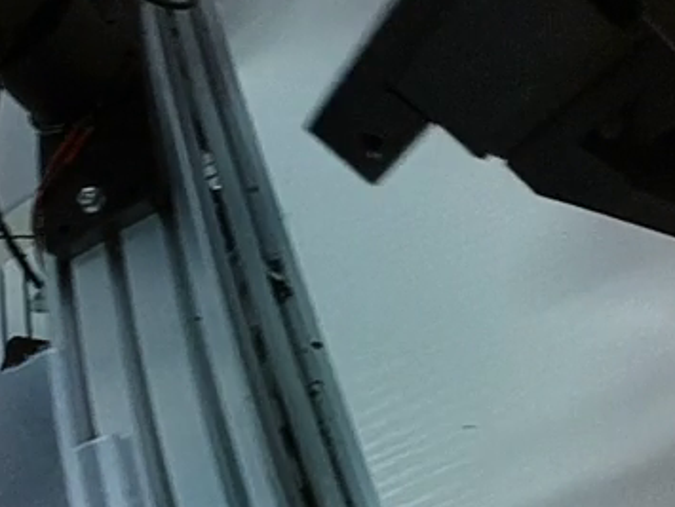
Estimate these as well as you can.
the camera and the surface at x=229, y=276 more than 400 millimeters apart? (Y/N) N
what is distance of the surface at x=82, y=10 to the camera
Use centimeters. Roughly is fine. roughly 30 centimeters
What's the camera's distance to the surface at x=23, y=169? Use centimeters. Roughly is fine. roughly 34 centimeters
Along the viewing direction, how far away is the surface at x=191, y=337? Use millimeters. roughly 260 millimeters
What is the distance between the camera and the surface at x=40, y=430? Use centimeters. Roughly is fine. roughly 26 centimeters
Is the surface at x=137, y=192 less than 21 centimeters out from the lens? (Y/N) N
